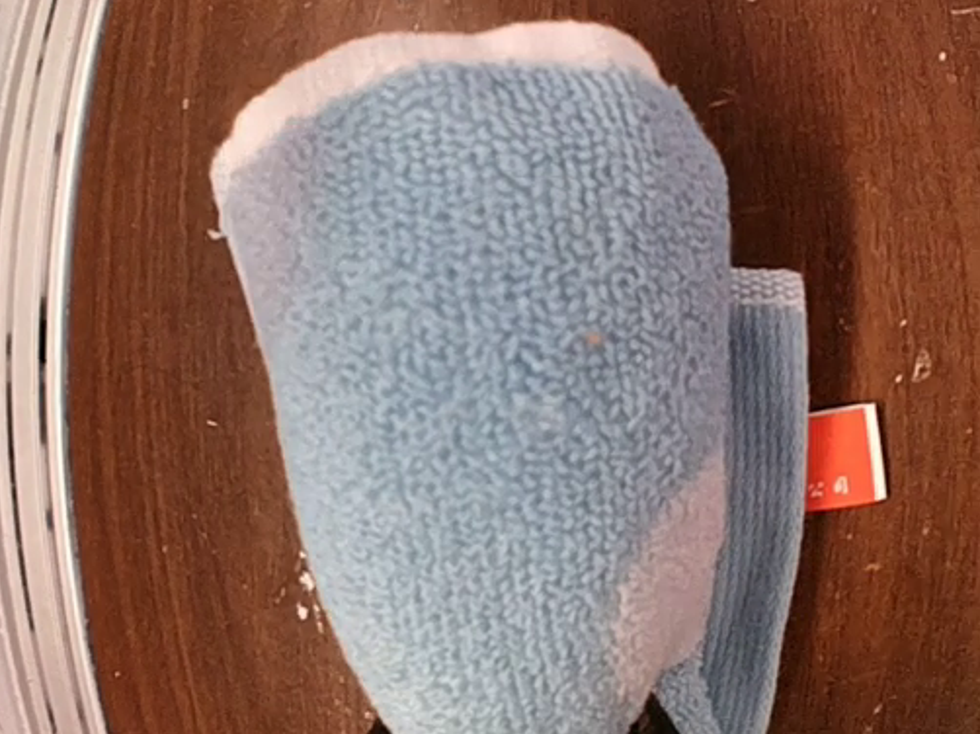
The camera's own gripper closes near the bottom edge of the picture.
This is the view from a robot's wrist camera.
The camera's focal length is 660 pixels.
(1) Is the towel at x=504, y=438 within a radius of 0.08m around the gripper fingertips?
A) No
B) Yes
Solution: B
